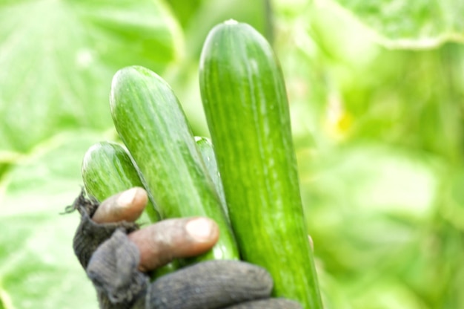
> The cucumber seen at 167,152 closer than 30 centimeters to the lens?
Nope.
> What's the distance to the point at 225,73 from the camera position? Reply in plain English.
The camera sees the point at 225,73 at a depth of 52.2 centimeters.
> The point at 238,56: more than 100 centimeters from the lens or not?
Nope.
